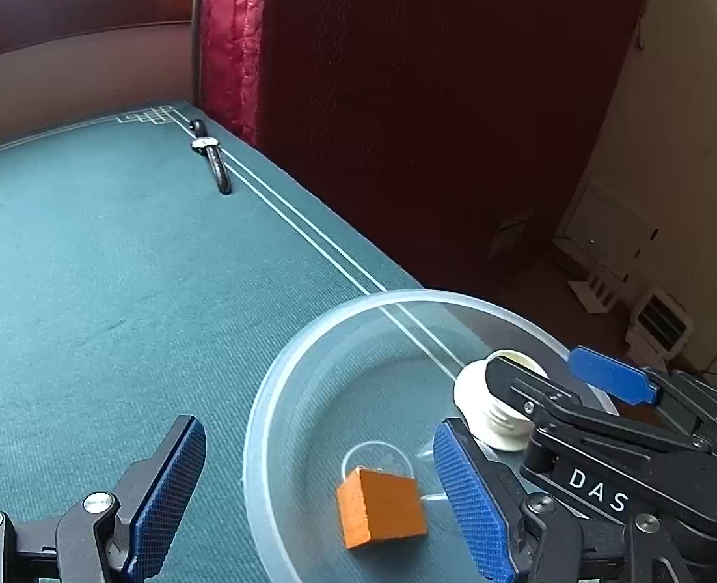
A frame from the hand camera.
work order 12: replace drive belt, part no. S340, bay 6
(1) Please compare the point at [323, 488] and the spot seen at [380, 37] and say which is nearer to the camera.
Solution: point at [323, 488]
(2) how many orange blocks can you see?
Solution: there's just one orange block.
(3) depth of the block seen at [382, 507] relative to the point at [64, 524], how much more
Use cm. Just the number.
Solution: 9.0
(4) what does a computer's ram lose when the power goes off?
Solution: the data stored in it
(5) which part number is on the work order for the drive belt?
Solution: the part number is S340.
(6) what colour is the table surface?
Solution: dark teal green
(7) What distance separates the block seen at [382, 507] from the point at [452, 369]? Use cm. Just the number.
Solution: 12.6
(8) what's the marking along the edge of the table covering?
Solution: a pair of thin pale lines runs along the edge.
